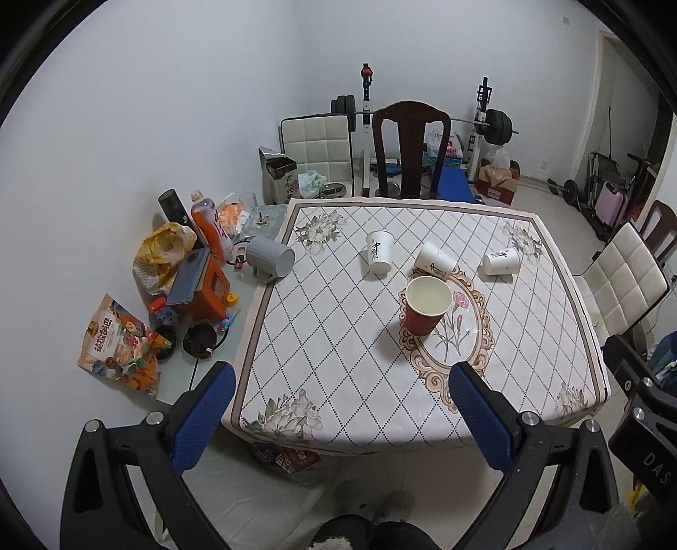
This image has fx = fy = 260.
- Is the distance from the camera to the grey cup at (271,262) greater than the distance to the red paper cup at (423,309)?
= yes
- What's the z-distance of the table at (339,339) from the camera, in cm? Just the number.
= 52
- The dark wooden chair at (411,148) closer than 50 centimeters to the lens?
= no
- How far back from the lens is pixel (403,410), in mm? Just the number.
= 420
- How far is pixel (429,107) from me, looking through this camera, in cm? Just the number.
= 103
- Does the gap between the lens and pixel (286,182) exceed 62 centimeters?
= yes
